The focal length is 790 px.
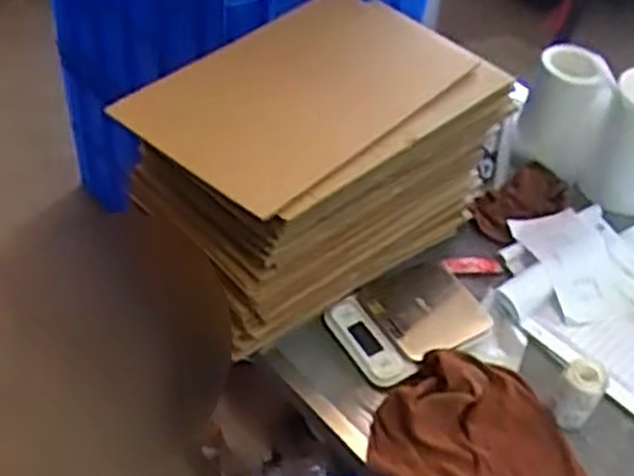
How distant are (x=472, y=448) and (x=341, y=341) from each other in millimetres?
220

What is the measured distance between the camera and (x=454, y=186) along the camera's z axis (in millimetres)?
1126

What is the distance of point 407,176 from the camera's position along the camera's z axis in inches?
39.42

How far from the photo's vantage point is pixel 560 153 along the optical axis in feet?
4.39

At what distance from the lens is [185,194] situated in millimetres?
940

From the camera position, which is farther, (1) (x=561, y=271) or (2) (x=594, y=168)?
(2) (x=594, y=168)

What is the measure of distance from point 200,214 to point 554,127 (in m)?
0.68

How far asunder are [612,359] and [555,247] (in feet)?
0.60

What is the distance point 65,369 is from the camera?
1.60 metres

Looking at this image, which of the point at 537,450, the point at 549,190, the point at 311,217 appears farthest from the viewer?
the point at 549,190

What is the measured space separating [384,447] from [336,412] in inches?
3.91

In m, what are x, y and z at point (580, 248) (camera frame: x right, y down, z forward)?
(0.383, 0.016, 1.168)

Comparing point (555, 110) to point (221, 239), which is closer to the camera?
point (221, 239)

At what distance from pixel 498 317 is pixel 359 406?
9.01 inches

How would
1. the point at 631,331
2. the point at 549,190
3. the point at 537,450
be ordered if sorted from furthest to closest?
the point at 549,190 > the point at 631,331 > the point at 537,450

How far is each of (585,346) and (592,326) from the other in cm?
3.6

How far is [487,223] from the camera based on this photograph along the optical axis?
1231 mm

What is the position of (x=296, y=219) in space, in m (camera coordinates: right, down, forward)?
(-0.022, -0.020, 0.851)

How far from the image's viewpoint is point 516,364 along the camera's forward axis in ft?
3.48

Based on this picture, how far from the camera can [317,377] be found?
1.08m

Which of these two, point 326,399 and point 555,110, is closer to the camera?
point 326,399

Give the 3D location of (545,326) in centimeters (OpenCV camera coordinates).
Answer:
(31.9, 12.4, 111.0)

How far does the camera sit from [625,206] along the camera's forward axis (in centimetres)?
131.4
